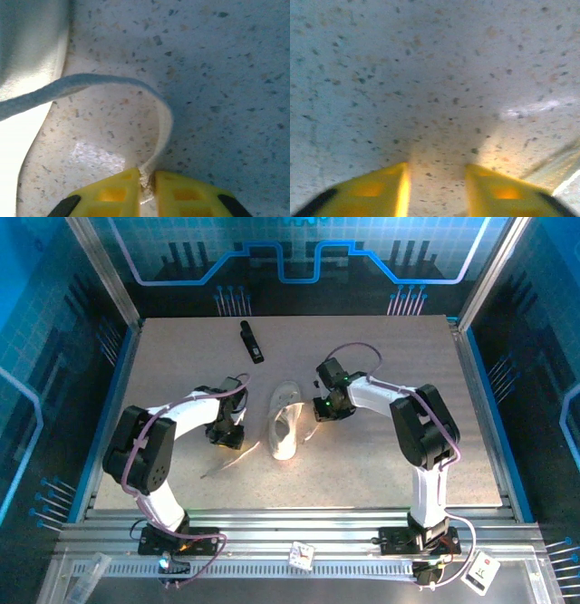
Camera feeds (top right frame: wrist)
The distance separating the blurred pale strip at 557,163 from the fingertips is 6.2 cm.
